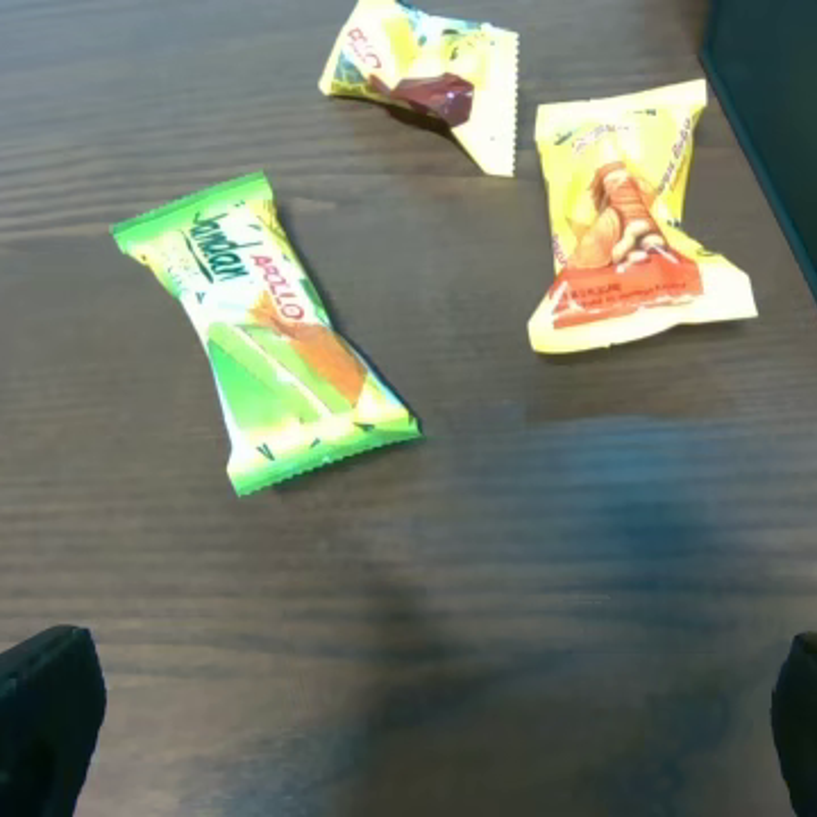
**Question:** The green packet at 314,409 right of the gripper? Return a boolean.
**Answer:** false

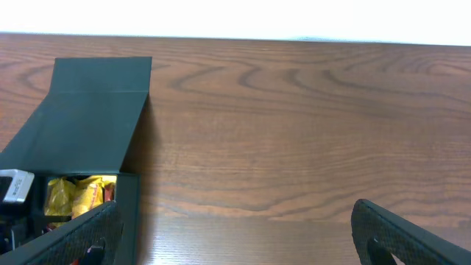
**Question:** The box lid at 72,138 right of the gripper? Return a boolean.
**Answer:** false

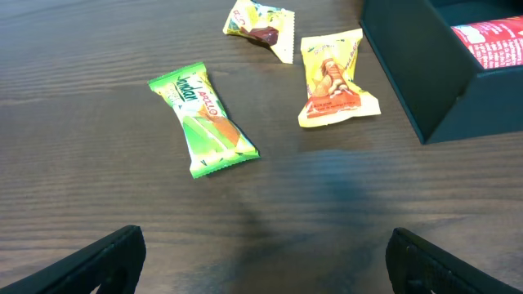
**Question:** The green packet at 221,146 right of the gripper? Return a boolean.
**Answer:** false

